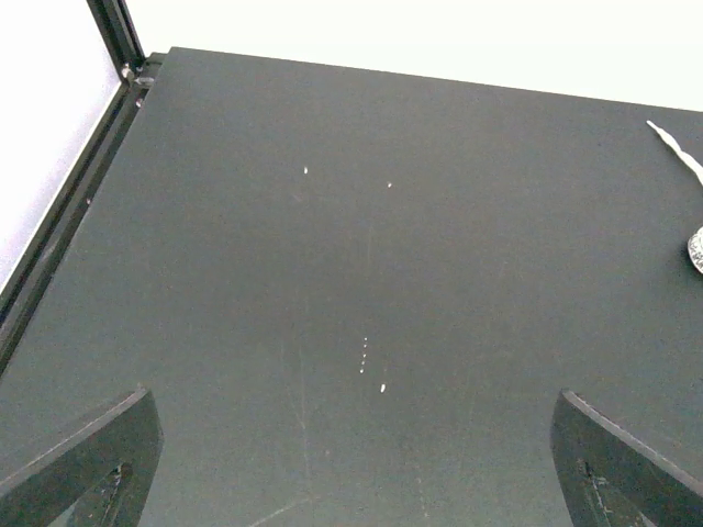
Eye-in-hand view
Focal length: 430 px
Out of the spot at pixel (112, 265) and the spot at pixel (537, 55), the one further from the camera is the spot at pixel (537, 55).
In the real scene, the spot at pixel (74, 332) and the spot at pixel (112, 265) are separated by 0.06 m, point to point.
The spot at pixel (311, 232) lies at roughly 0.40 m from the camera.
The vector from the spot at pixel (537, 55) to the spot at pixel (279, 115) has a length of 0.31 m.
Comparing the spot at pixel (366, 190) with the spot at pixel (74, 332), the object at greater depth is the spot at pixel (366, 190).
